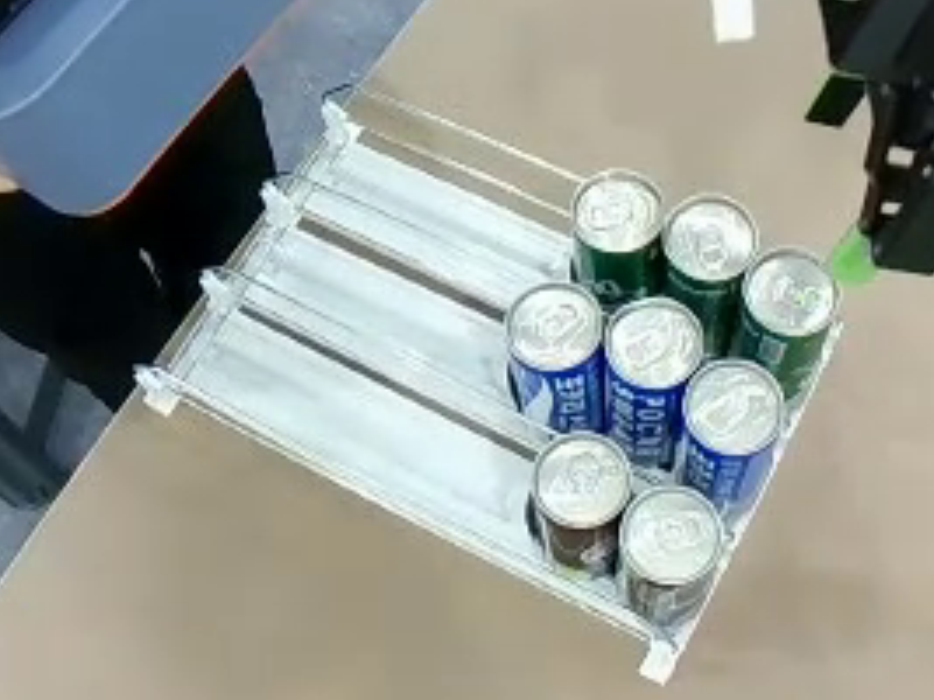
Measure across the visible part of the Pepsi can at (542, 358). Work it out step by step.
Physical size ≈ 4.5 cm
Opposite edges: (512, 358), (599, 358)
Size in the image = 599 − 512 = 87 px
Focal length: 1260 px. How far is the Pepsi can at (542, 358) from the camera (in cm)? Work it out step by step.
Depth = focal length × physical size ÷ size in the image = 1260 × 4.5 ÷ 87 = 65.2 cm
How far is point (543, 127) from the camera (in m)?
0.86
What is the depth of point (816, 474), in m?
0.75
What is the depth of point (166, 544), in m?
0.78
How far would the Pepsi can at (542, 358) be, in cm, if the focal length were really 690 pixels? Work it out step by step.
Depth = focal length × physical size ÷ size in the image = 690 × 4.5 ÷ 87 = 35.7 cm
